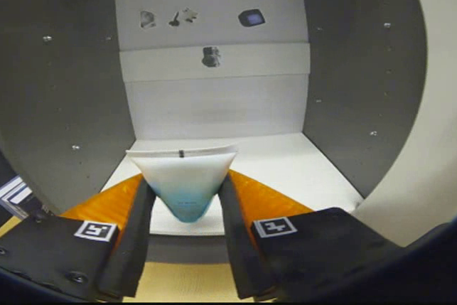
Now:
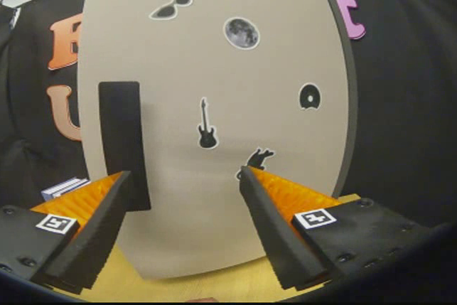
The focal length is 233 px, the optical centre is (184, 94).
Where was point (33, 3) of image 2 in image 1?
out of view
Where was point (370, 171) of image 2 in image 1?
hidden
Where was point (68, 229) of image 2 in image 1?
on the gripper
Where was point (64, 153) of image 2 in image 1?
hidden
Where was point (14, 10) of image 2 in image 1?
out of view
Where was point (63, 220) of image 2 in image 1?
on the gripper
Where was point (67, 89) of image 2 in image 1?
hidden
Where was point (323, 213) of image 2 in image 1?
on the gripper
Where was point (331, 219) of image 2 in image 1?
on the gripper
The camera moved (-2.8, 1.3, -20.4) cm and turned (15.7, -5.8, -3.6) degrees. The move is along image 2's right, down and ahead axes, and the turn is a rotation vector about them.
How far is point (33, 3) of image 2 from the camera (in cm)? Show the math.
Same point in image 1: out of view, so can't triangulate
Depth by eye ~ 106.9 cm
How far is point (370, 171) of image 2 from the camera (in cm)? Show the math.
Same point in image 1: hidden, so can't triangulate
Depth by eye ~ 68.8 cm
